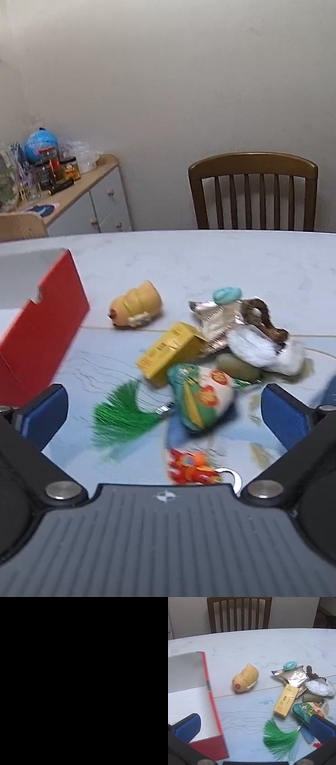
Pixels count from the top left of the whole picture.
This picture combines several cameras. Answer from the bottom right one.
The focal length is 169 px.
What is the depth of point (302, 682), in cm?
42.2
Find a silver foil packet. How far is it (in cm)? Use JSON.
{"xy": [293, 677], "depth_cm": 43.3}
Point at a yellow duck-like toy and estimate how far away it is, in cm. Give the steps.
Location: (245, 678)
Opposite edges: (234, 691), (257, 669)
Size in pixels = √((257 − 234)² + (691 − 669)²) = 32 px
Physical size ≈ 8.0 cm
Depth = focal length × physical size / size in pixels = 169 × 8.0 / 32 = 42.2 cm
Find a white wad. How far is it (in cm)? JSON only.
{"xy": [320, 688], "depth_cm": 40.5}
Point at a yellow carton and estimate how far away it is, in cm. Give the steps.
Location: (286, 700)
Opposite edges: (278, 716), (293, 687)
Size in pixels = √((293 − 278)² + (716 − 687)²) = 33 px
Physical size ≈ 7.4 cm
Depth = focal length × physical size / size in pixels = 169 × 7.4 / 33 = 37.9 cm
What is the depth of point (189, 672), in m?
0.39
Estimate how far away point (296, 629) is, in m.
0.70
